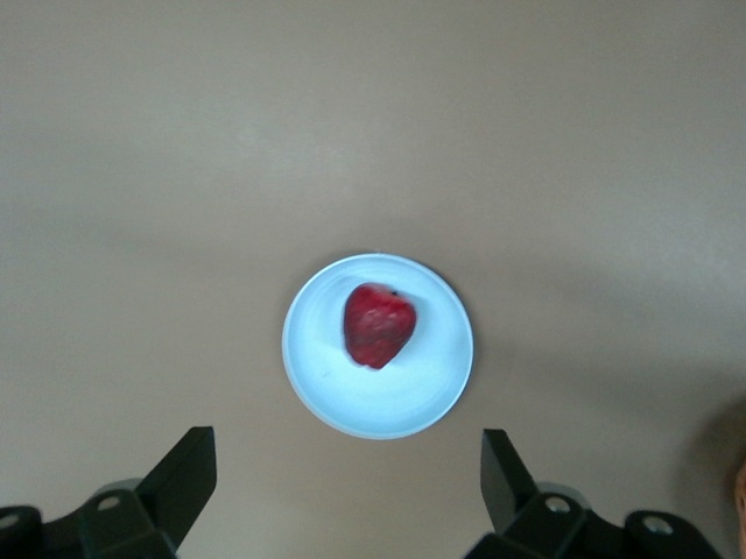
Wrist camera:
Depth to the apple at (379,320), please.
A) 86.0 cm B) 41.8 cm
B) 41.8 cm
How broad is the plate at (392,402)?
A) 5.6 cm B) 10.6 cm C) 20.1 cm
C) 20.1 cm
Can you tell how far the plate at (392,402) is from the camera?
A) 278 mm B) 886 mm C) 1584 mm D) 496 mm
D) 496 mm
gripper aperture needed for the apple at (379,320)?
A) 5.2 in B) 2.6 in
B) 2.6 in
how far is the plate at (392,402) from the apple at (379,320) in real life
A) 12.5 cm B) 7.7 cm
A) 12.5 cm
